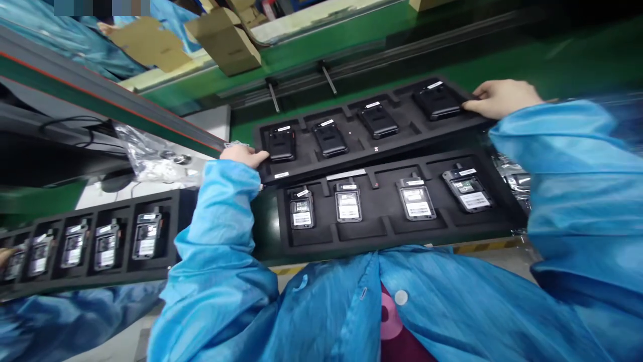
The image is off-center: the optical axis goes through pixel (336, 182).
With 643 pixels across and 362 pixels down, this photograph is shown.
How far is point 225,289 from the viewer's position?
189mm

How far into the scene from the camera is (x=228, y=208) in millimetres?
266

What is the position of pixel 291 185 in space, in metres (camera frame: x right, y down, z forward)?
(-0.113, 0.010, 0.399)

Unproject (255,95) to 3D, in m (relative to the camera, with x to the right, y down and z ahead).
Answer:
(-0.345, -0.493, 0.676)

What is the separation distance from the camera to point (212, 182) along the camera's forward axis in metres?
0.265

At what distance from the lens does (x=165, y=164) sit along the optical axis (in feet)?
1.758

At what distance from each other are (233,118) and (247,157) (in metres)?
0.646

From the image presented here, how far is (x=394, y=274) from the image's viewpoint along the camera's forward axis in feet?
0.744

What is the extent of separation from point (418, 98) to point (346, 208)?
14.24 inches

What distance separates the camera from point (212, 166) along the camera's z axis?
269 millimetres

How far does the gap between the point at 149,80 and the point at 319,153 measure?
5.011 feet

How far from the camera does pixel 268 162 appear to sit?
13.90 inches

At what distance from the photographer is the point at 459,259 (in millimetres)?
234

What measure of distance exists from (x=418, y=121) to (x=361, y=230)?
0.324 meters

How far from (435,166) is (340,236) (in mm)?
297

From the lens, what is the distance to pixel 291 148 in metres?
0.357

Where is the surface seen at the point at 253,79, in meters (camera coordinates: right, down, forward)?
(-0.417, -0.685, 0.792)
